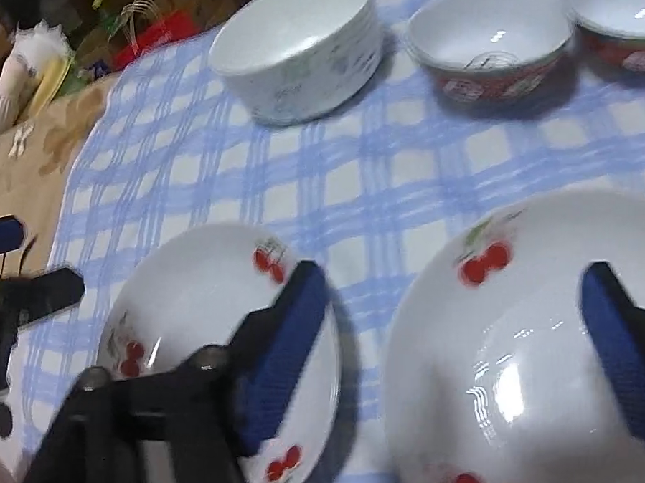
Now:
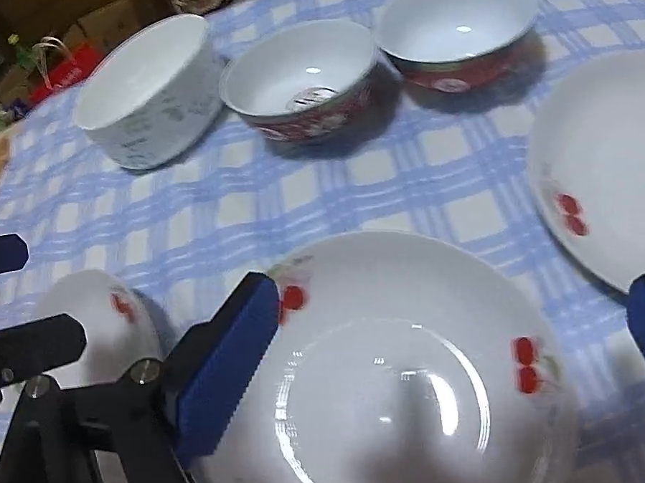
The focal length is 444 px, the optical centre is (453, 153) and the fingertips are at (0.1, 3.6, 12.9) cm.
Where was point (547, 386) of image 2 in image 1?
out of view
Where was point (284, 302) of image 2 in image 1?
[486, 260]
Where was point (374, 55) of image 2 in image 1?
[567, 25]
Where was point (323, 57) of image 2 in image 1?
[508, 23]
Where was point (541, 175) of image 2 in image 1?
out of view
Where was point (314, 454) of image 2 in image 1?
[511, 424]
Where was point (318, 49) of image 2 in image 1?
[503, 14]
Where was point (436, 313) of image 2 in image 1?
out of view
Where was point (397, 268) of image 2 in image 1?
[610, 227]
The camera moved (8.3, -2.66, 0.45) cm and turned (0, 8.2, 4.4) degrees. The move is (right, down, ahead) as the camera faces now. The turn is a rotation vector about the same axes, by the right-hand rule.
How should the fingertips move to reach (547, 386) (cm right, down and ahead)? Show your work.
In image 1: out of view, so can't triangulate
Depth ≈ 17.9 cm
Right of the camera ≈ 4.3 cm
Down from the camera ≈ 10.6 cm
Offset = (right, down, depth) − fingertips = (4.3, 10.6, 17.9) − (0.1, 3.6, 12.9) = (4.2, 7.0, 5.0) cm
If I closed now, would that point be between the fingertips? no
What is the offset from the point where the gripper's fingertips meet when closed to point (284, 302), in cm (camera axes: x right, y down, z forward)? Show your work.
In image 1: (486, 260)
Lens distortion: too large to triangulate
Depth ≈ 22.2 cm
Right of the camera ≈ -9.3 cm
Down from the camera ≈ 8.2 cm
Offset = (right, down, depth) − fingertips = (-9.3, 8.2, 22.2) − (0.1, 3.6, 12.9) = (-9.4, 4.6, 9.3) cm
If I closed now, would that point be between the fingertips? no
